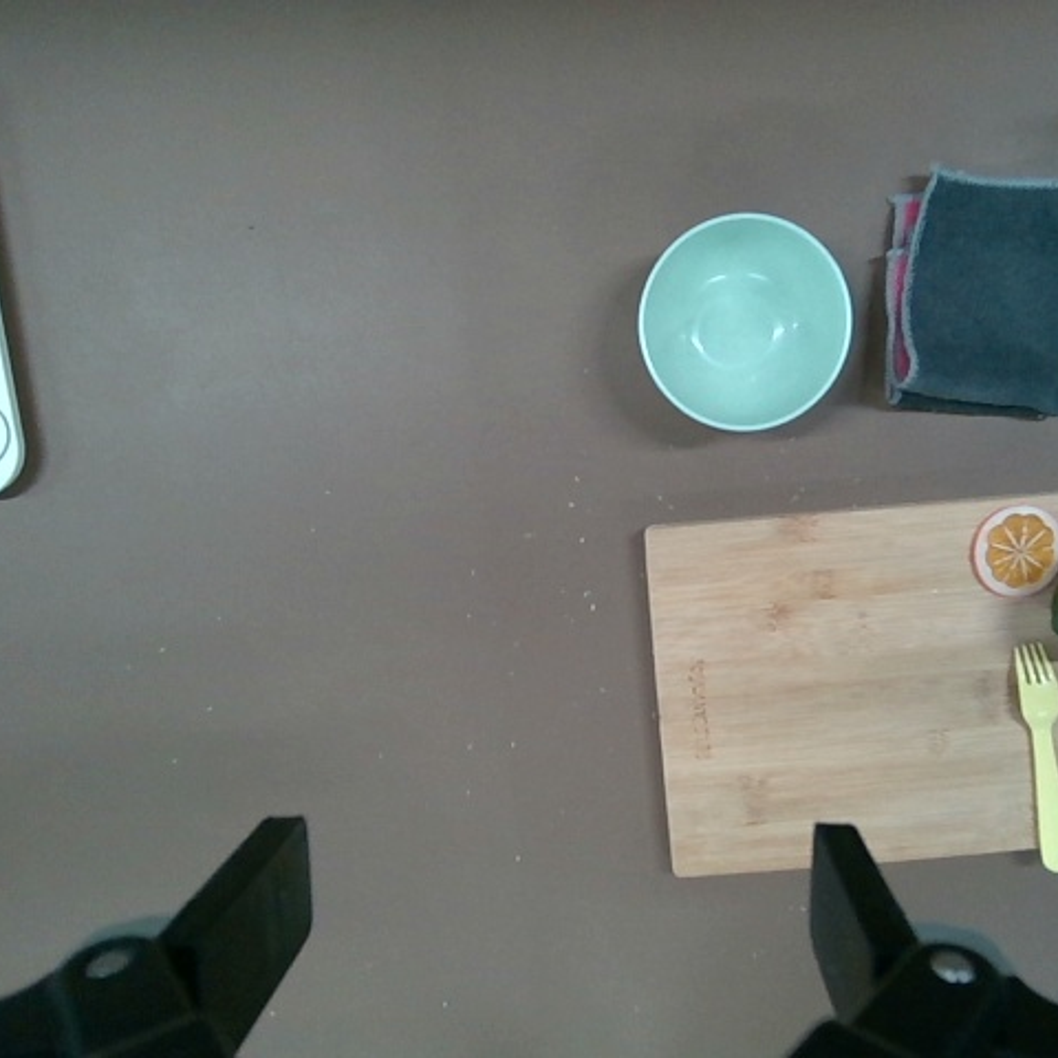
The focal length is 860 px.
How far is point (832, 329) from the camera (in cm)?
48.3
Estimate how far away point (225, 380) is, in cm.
53.4
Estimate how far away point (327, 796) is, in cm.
57.4
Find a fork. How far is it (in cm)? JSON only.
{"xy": [1039, 684], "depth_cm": 53.5}
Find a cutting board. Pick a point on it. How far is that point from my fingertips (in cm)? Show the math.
Where the fingertips would meet: at (568, 843), depth: about 16.4 cm
Cutting board: at (836, 682), depth: about 54.6 cm
Ahead = object depth - fingertip depth = 54.6 - 16.4 = 38.2 cm
Right of the fingertips: about 14.6 cm
Down from the fingertips: about 3.6 cm
Distance = sqrt(ahead^2 + right^2 + down^2) = sqrt(38.2^2 + 14.6^2 + 3.6^2) = 41.1 cm
